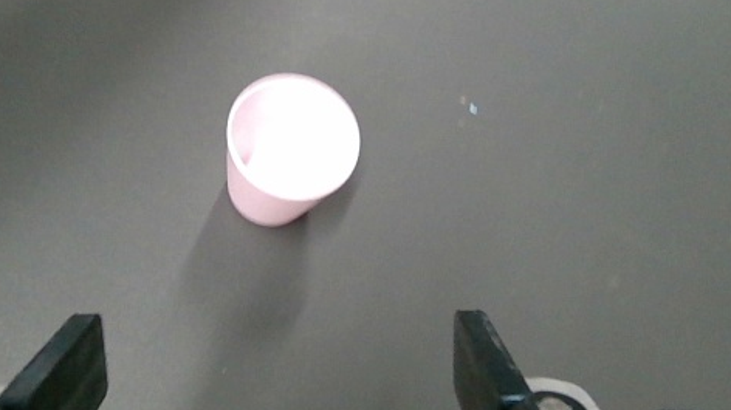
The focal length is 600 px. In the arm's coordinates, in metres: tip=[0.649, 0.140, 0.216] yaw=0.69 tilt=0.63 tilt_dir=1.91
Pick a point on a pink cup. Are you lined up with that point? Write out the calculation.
Pink cup: at (291, 135)
Spot straight below the gripper: (217, 402)
Error right in the image ≈ 0.031 m
Error up in the image ≈ 0.146 m
Image right, in the arm's axes = (cos(yaw), sin(yaw)) = (cos(0.69), sin(0.69)) = (0.771, 0.637)
Image up, in the arm's axes = (-sin(yaw), cos(yaw)) = (-0.637, 0.771)
Move = error right × image right + error up × image up = 0.031 × (0.771, 0.637) + 0.146 × (-0.637, 0.771) = (-0.069, 0.132) m
New position = tip + move = (0.649, 0.140) + (-0.069, 0.132) = (0.580, 0.272) m
Distance to move = √((-0.069)² + 0.132²) = 0.149 m
Lined up (within 0.02 m)? 0.149 ≥ 0.02, so no
